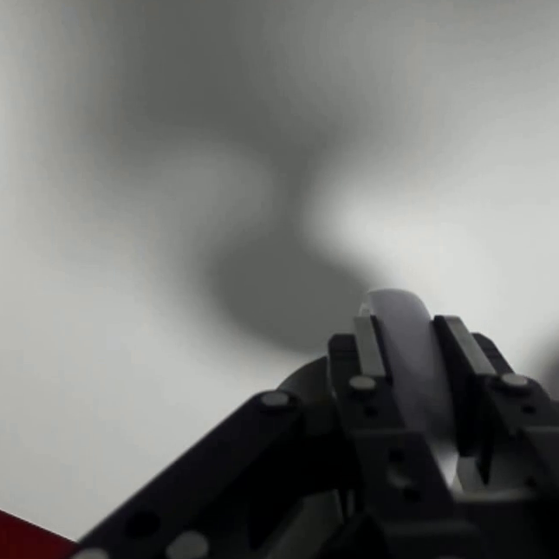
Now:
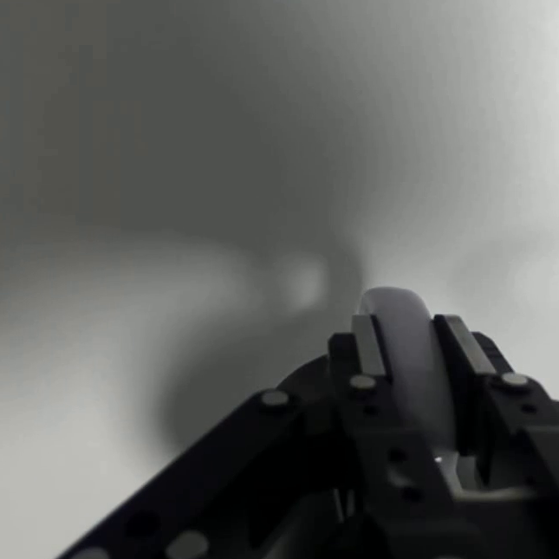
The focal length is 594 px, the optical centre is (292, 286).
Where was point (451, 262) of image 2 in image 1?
out of view
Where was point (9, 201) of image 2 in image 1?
[202, 46]
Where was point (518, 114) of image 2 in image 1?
out of view
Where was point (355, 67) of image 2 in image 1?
out of view
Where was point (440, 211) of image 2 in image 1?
out of view
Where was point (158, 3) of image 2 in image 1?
out of view
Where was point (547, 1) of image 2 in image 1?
out of view
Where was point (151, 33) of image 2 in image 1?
out of view
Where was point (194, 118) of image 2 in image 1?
out of view
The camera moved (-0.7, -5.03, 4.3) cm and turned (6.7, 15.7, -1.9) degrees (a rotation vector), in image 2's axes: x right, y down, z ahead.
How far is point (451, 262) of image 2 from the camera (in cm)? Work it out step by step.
In image 1: out of view, so can't triangulate
Depth ~ 22.0 cm
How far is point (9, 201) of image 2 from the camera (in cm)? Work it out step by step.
In image 1: (202, 46)
Lens distortion: small
Without the rotation = (202, 46) rotated by (-6.7, -15.7, 1.9) degrees = (39, 102)
Shift in y = 102 - 201 = -99 px
Pixels from centre = 102 - 286 = -184 px
Depth = (focal length * move down - pixels from centre * move ahead) / shift = (594 * (-5.03) - (-184) * 4.3) / (-99) = (-2987.82 - (-791.2)) / (-99) = -2196.62 / (-99) = 22.2 cm
